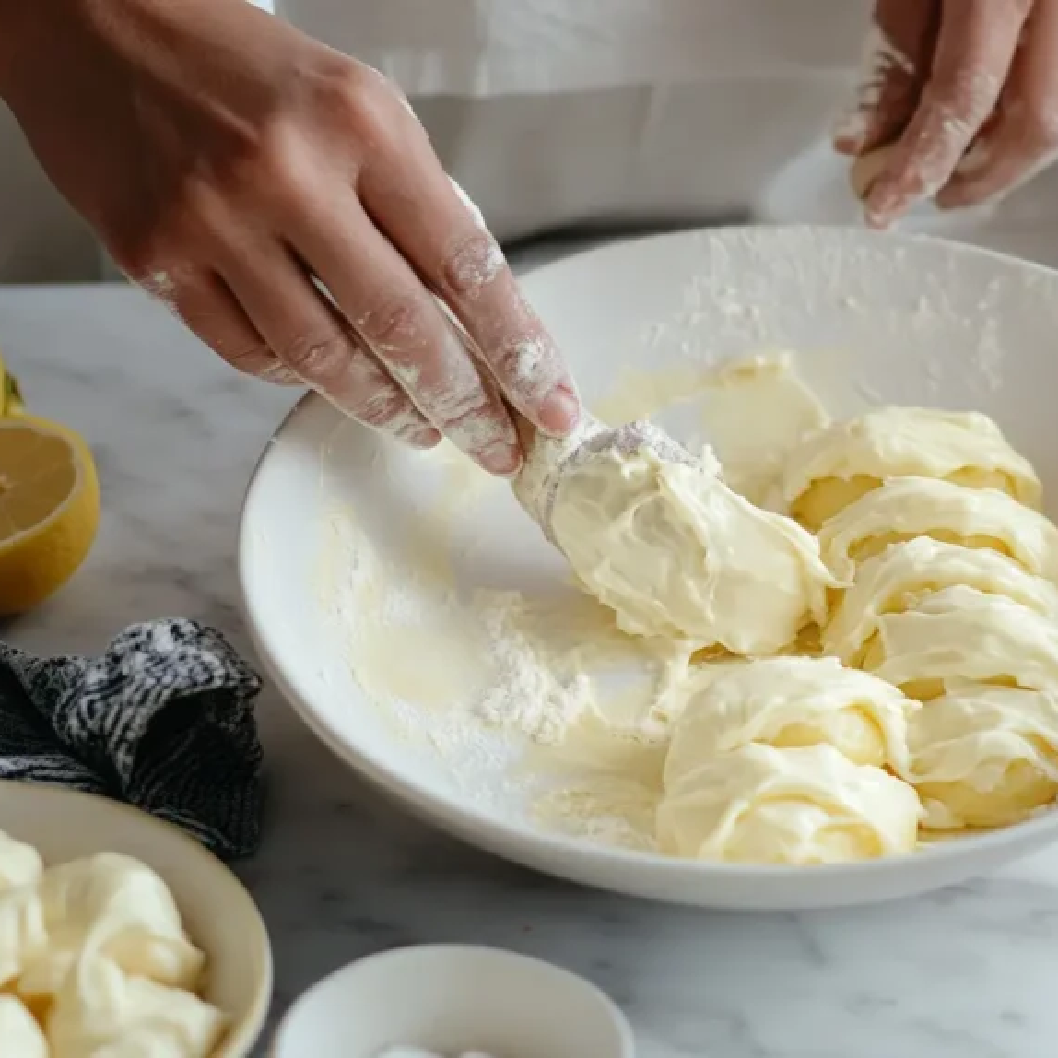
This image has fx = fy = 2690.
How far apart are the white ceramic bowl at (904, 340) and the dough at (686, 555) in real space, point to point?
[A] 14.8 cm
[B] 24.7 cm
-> A
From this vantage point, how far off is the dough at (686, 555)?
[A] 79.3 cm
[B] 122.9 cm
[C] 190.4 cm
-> A
